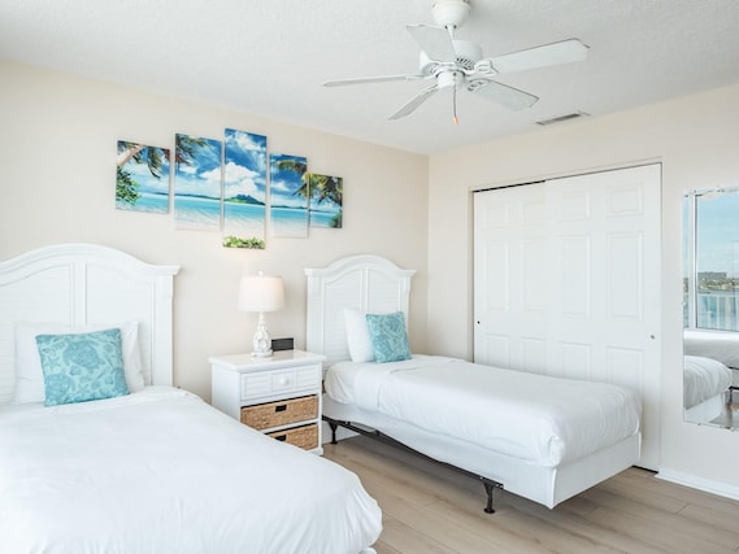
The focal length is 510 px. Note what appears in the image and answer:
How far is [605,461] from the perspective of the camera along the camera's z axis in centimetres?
304

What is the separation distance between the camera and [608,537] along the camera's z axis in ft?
9.02

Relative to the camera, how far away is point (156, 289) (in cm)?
334

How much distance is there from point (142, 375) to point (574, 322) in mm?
3224

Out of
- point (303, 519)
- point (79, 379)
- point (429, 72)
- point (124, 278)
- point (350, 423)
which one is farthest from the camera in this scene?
point (350, 423)

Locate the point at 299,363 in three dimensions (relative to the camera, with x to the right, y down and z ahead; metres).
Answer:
(-0.49, 0.61, 3.60)

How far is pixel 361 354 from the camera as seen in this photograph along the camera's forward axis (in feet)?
13.7

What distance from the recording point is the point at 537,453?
106 inches

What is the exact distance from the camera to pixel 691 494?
332 centimetres

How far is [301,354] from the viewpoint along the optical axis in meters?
3.80

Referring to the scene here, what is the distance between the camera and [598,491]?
11.0 ft

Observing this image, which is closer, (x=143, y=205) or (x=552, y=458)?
(x=552, y=458)

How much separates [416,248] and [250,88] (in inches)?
92.0

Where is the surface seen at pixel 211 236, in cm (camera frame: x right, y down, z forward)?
(-114, -29, 367)

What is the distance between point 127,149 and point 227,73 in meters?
0.83

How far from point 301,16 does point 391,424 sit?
262 centimetres

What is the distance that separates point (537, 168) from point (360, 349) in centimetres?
211

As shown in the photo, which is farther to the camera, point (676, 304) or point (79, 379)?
point (676, 304)

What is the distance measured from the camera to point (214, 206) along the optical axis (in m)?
3.66

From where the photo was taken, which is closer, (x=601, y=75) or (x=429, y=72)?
(x=429, y=72)

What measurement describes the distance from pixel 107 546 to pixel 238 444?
2.48 feet

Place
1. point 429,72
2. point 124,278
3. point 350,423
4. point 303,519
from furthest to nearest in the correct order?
point 350,423 → point 124,278 → point 429,72 → point 303,519

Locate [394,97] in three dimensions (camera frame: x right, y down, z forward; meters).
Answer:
(0.17, -1.22, 3.50)
